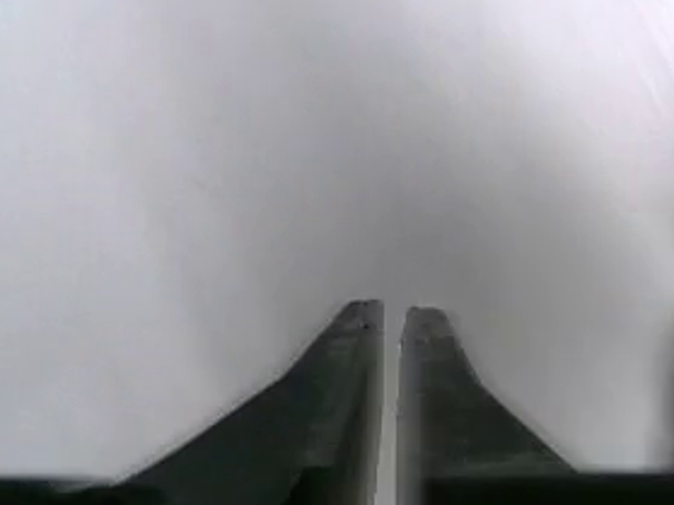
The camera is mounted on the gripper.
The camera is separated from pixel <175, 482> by 3.3 in.
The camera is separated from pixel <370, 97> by 12.0 in.
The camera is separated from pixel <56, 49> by 13.0 in.
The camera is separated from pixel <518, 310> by 11.8 in.
